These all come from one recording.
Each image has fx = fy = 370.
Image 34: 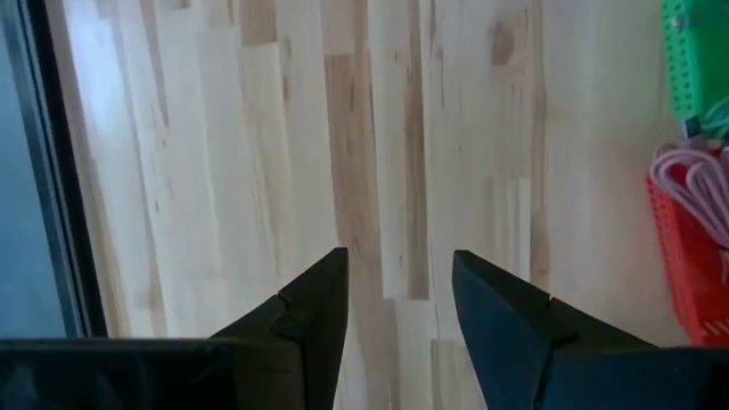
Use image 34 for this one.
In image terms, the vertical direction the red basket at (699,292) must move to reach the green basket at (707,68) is up.
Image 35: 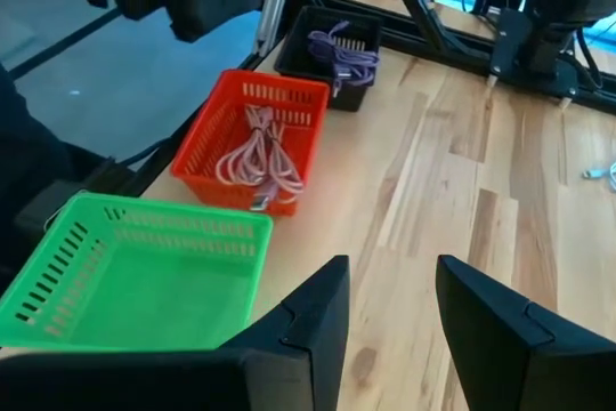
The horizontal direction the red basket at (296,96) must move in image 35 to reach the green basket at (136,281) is left.
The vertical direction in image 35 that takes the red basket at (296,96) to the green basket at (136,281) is down.
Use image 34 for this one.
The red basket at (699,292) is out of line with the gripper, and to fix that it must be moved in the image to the left.
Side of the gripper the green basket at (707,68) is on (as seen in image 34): right
